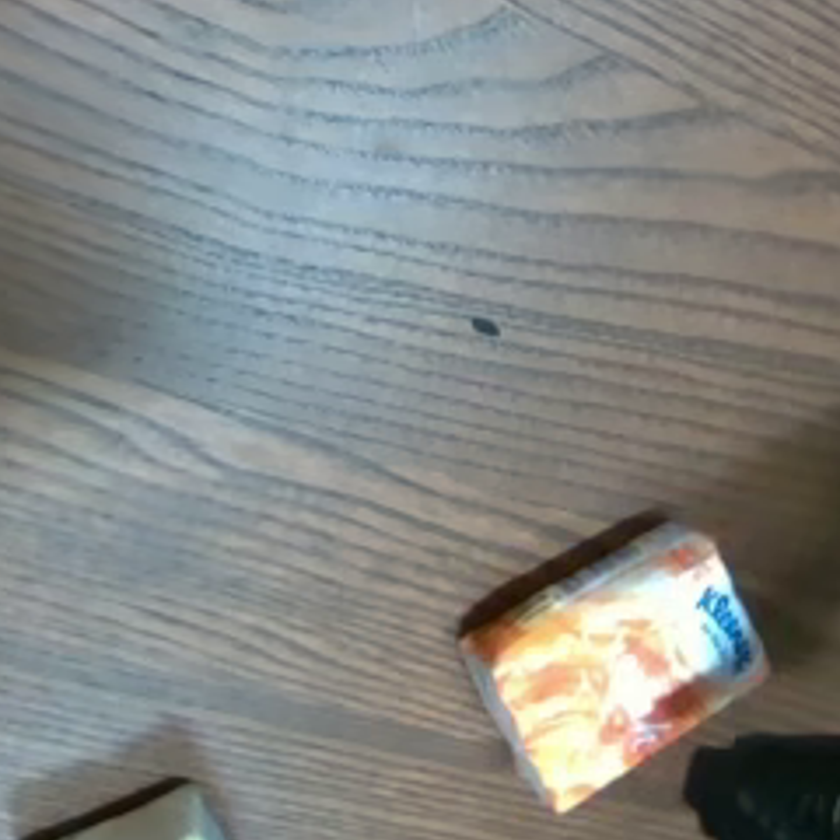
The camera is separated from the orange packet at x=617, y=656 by 31 centimetres.
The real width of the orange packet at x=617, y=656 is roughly 8 centimetres.
